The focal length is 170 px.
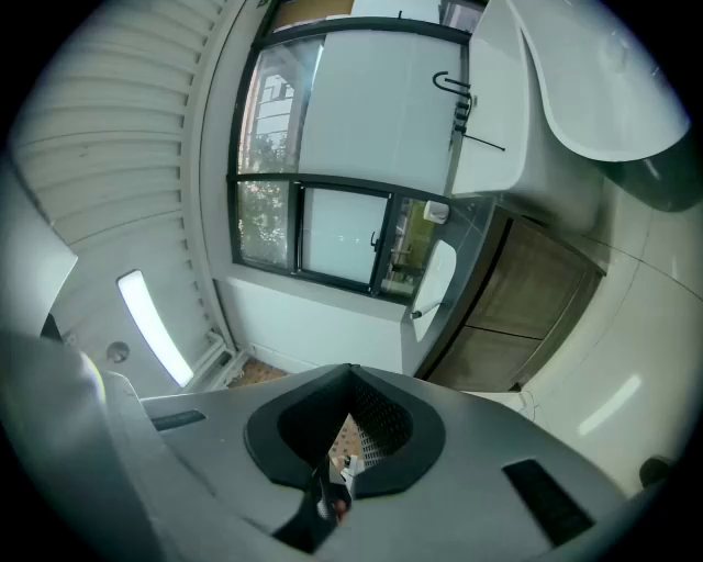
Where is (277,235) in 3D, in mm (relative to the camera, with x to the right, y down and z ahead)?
(-1008, -637, 2136)

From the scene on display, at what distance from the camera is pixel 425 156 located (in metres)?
1.399

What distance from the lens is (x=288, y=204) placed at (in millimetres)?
1865

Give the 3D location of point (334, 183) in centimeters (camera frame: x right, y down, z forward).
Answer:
(-17.4, -107.8, 166.5)

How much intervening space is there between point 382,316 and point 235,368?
10.317ft

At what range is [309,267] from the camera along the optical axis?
7.282ft

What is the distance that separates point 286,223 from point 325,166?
0.876 meters

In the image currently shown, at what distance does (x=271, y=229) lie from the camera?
2.121 meters

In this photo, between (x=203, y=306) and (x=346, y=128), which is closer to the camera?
(x=346, y=128)

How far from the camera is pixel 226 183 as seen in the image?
187.6cm

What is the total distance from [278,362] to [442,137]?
13.975 ft

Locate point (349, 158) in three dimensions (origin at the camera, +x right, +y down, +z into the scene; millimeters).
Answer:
(-4, -1360, 1583)

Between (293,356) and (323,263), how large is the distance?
172.4cm

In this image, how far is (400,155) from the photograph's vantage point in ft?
4.778

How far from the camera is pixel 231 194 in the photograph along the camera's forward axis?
195.2 cm

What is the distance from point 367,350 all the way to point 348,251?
4.383ft

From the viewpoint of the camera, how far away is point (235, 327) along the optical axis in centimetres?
270.5

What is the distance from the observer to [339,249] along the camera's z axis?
202.0 centimetres

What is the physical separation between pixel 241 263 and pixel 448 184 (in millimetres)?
3042

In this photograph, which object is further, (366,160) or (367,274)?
(367,274)

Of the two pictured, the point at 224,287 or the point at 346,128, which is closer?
the point at 346,128
